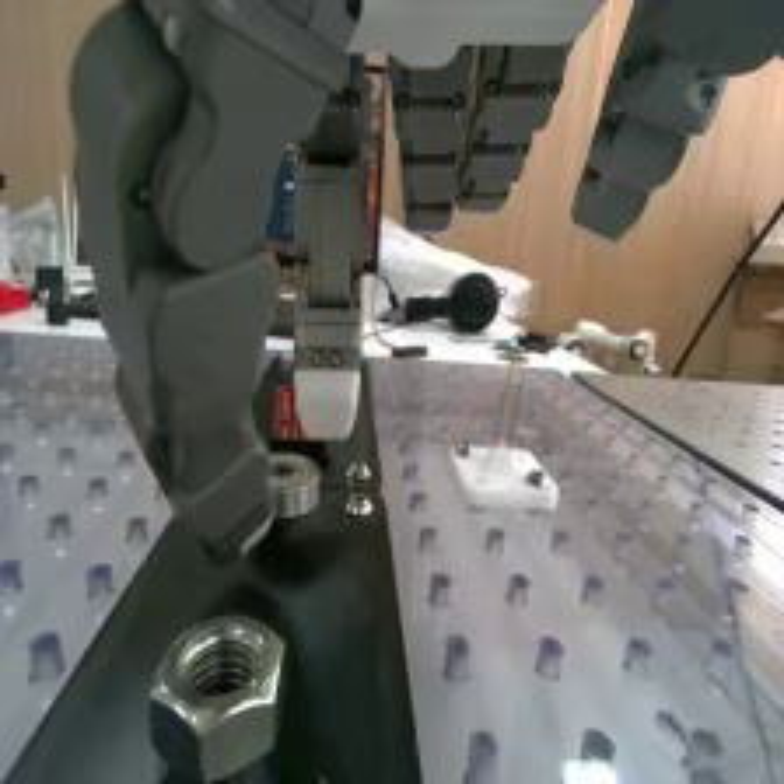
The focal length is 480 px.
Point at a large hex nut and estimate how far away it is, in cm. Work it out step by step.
Location: (215, 698)
Endpoints: (152, 698), (281, 698)
Span in pixels = 281 − 152 = 129 px
True span ≈ 1.9 cm
Distance = focal length × true span / span in pixels = 480 × 1.9 / 129 = 7.1 cm
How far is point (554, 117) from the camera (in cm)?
240.5
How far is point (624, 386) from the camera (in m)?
0.400
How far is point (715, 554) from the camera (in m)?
0.172
